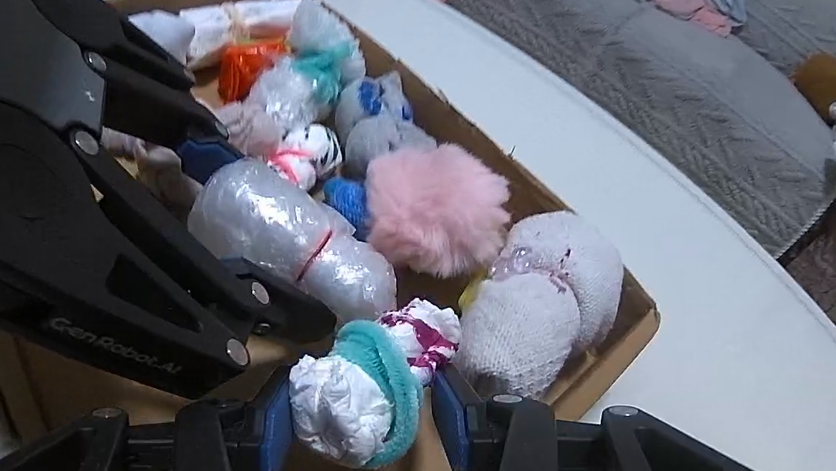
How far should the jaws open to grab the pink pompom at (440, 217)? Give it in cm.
About 5.2 centimetres across.
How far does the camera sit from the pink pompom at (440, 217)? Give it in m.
Roughly 0.196 metres from the viewpoint.
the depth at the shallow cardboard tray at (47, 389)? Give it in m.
0.164 metres or so.
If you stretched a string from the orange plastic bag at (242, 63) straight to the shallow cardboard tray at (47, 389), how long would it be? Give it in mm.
They're about 190 millimetres apart.
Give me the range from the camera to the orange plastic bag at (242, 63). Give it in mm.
Estimated at 268 millimetres.
